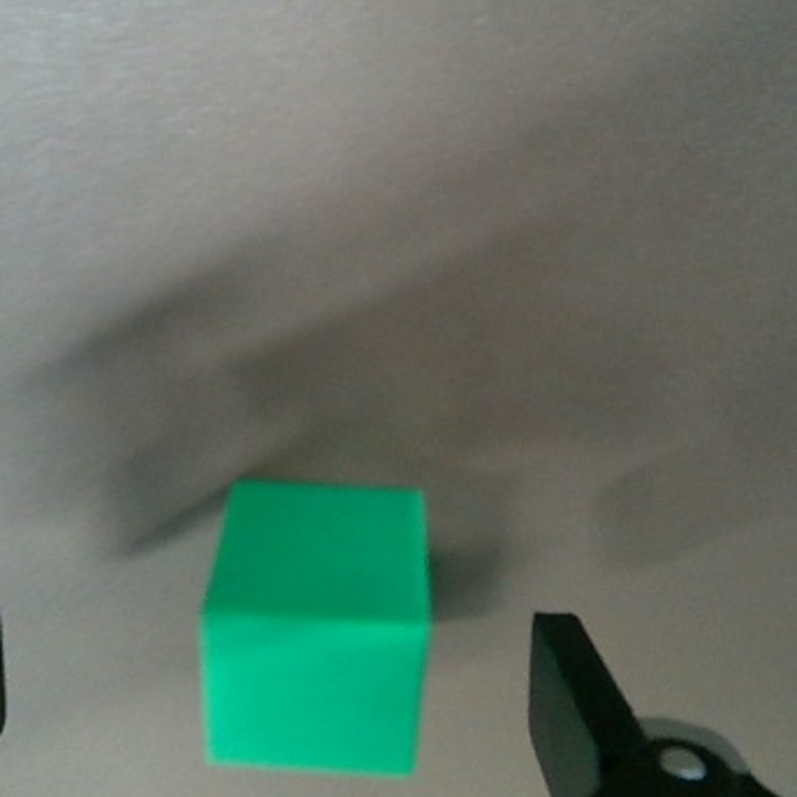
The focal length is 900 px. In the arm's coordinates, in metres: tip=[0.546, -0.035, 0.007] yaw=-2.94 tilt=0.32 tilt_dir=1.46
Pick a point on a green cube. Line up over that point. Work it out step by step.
Green cube: pixel (313, 642)
Spot straight below the gripper: (268, 669)
Gap right in the picture ≈ 0.011 m
Gap up in the picture ≈ 0.025 m
Picture right, in the arm's axes = (cos(yaw), sin(yaw)) = (cos(-2.94), sin(-2.94)) = (-0.980, -0.200)
Picture up, in the arm's axes = (-sin(yaw), cos(yaw)) = (0.200, -0.980)
Move = gap right * picture right + gap up * picture up = 0.011 * (-0.980, -0.200) + 0.025 * (0.200, -0.980) = (-0.006, -0.027) m
New position = tip + move = (0.546, -0.035) + (-0.006, -0.027) = (0.540, -0.062) m
Distance to move = sqrt((-0.006)^2 + (-0.027)^2) = 0.028 m
Lined up to begin with (within 0.02 m)? 0.028 >= 0.02, so no
